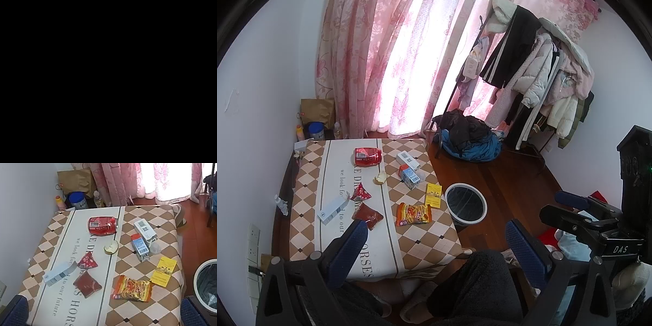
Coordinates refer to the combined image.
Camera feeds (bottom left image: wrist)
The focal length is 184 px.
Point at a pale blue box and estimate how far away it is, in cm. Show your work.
Location: (58, 274)
Edges: (44, 282), (76, 262)
Size in pixels = sqrt((76 - 44)^2 + (282 - 262)^2) = 38 px
True size ≈ 12.8 cm
Distance from the camera = focal length * true size / size in pixels = 184 * 12.8 / 38 = 62.0 cm
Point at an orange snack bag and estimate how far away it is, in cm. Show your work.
Location: (131, 288)
Edges: (130, 300), (134, 279)
Size in pixels = sqrt((134 - 130)^2 + (300 - 279)^2) = 21 px
True size ≈ 6.2 cm
Distance from the camera = focal length * true size / size in pixels = 184 * 6.2 / 21 = 54.3 cm
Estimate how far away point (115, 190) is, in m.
1.24
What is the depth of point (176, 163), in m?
1.07
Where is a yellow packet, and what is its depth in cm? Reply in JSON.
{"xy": [163, 271], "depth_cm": 52.9}
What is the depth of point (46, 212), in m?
1.30
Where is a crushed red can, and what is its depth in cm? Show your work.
Location: (101, 226)
Edges: (87, 226), (116, 226)
Size in pixels = 116 - 87 = 29 px
True size ≈ 10.7 cm
Distance from the camera = focal length * true size / size in pixels = 184 * 10.7 / 29 = 67.9 cm
